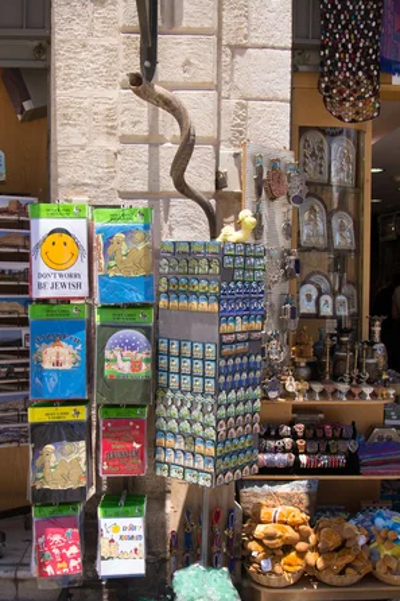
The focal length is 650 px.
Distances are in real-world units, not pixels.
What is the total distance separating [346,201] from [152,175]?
1903 mm

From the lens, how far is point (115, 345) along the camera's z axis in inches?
130

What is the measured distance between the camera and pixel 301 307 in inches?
192

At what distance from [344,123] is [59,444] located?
323 cm

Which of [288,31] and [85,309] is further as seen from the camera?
[288,31]

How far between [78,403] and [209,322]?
0.84 metres

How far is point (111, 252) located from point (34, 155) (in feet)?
5.76

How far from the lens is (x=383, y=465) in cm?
416

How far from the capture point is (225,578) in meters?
3.46

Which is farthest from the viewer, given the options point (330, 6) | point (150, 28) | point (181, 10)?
point (330, 6)

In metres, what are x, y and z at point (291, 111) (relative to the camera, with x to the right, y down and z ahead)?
(0.68, -1.41, 4.86)

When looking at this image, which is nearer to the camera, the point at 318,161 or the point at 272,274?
the point at 272,274

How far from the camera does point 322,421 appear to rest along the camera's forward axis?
4322 mm

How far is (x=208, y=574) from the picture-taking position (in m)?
3.46

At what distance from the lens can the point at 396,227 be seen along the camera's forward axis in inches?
523

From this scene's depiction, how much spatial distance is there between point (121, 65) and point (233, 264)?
1.49 meters

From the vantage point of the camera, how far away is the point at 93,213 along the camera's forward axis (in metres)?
3.40

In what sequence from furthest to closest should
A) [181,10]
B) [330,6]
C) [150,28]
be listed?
[330,6] > [181,10] > [150,28]

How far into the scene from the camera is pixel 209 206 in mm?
3684

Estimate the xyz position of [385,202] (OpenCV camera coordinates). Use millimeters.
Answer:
(3492, -1834, 12217)

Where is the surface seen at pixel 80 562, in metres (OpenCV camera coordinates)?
(-0.62, 1.36, 3.33)

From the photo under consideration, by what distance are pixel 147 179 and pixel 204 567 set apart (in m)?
2.22
